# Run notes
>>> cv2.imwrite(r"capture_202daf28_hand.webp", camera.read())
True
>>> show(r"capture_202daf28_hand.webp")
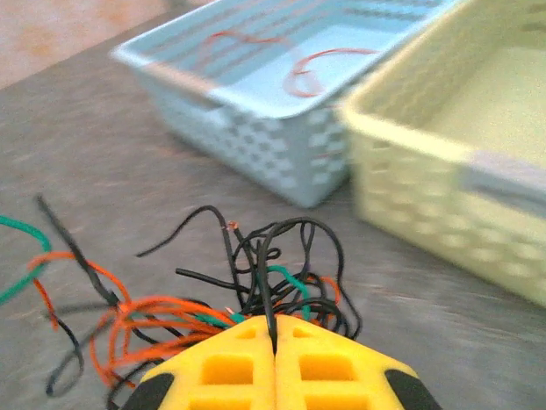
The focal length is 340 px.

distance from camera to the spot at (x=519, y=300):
17.0 cm
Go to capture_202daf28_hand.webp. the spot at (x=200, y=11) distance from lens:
31.9 cm
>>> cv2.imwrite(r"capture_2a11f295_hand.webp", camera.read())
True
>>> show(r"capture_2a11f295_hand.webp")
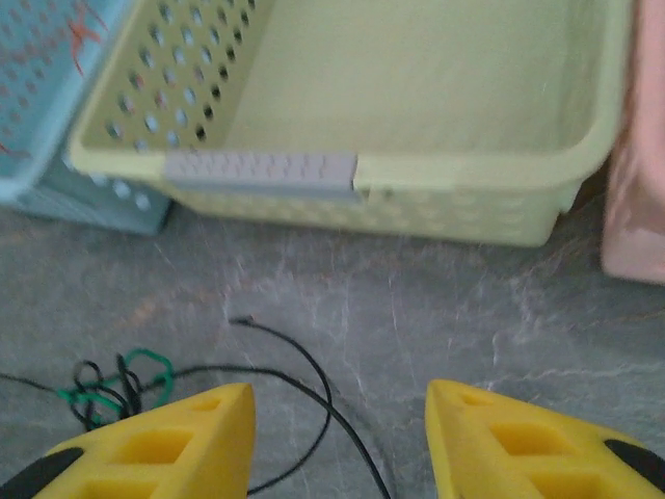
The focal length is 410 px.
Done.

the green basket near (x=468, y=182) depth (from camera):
10.5 cm
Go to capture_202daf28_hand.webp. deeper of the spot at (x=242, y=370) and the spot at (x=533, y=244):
The spot at (x=533, y=244)
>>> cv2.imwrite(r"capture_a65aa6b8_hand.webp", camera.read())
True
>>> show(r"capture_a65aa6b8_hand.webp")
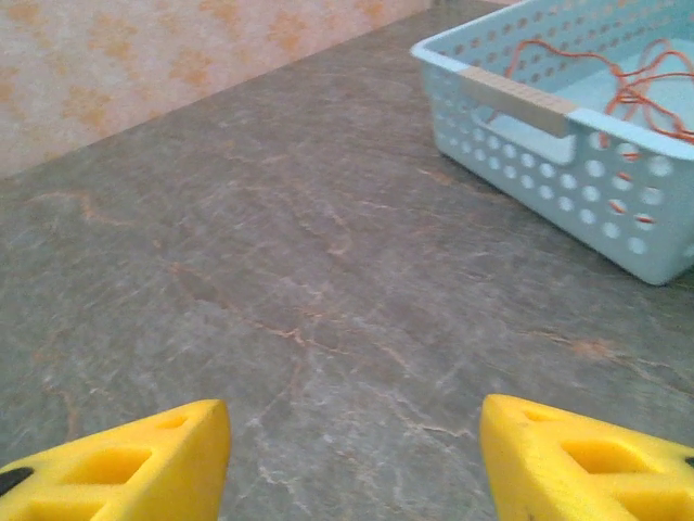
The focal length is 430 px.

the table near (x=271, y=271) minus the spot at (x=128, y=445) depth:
21.3 cm
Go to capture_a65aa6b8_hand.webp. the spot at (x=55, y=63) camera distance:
49.9 cm
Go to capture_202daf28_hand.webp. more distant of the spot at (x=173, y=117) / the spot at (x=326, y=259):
The spot at (x=173, y=117)
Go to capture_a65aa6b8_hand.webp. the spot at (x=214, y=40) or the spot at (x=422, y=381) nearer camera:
The spot at (x=422, y=381)
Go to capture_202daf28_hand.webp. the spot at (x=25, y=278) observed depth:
23.7 cm
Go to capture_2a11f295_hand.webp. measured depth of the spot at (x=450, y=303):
17.7 cm
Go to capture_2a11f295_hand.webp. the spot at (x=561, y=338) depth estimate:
15.7 cm
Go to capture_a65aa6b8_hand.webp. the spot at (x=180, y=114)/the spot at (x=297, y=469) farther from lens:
The spot at (x=180, y=114)
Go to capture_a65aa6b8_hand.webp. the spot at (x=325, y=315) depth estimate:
24.7 cm
